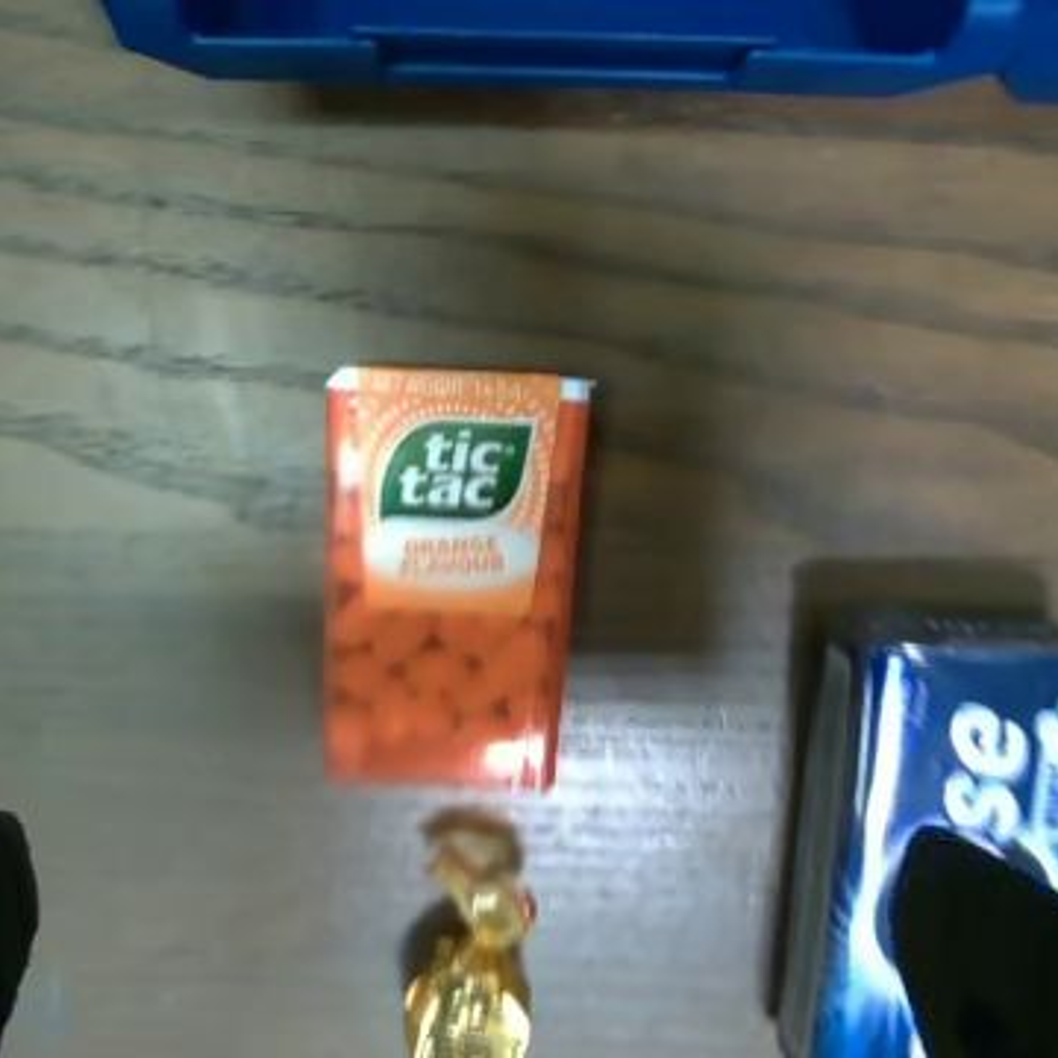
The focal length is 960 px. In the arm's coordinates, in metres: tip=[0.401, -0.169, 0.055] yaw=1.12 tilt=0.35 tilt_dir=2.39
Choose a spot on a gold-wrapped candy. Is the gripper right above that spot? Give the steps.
Gold-wrapped candy: pixel (471, 956)
Spot straight below the gripper: (430, 722)
Error right in the image ≈ 0.007 m
Error up in the image ≈ -0.043 m
Image right, in the arm's axes = (cos(yaw), sin(yaw)) = (cos(1.12), sin(1.12)) = (0.436, 0.900)
Image up, in the arm's axes = (-sin(yaw), cos(yaw)) = (-0.900, 0.436)
Move = error right × image right + error up × image up = 0.007 × (0.436, 0.900) + (-0.043) × (-0.900, 0.436) = (0.042, -0.012) m
Target = tip + move = (0.401, -0.169) + (0.042, -0.012) = (0.443, -0.181) m
Distance to move = √(0.042² + (-0.012)²) = 0.044 m
Lined up (within 0.02 m)? 0.044 ≥ 0.02, so no
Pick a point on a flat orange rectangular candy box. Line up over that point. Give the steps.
Flat orange rectangular candy box: pixel (448, 574)
Spot straight below the gripper: (430, 722)
Error right in the image ≈ 0.003 m
Error up in the image ≈ 0.024 m
Image right, in the arm's axes = (cos(yaw), sin(yaw)) = (cos(1.12), sin(1.12)) = (0.436, 0.900)
Image up, in the arm's axes = (-sin(yaw), cos(yaw)) = (-0.900, 0.436)
Move = error right × image right + error up × image up = 0.003 × (0.436, 0.900) + 0.024 × (-0.900, 0.436) = (-0.020, 0.013) m
Target = tip + move = (0.401, -0.169) + (-0.020, 0.013) = (0.381, -0.156) m
Distance to move = √((-0.020)² + 0.013²) = 0.024 m
Lined up already (within 0.02 m)? 0.024 ≥ 0.02, so no
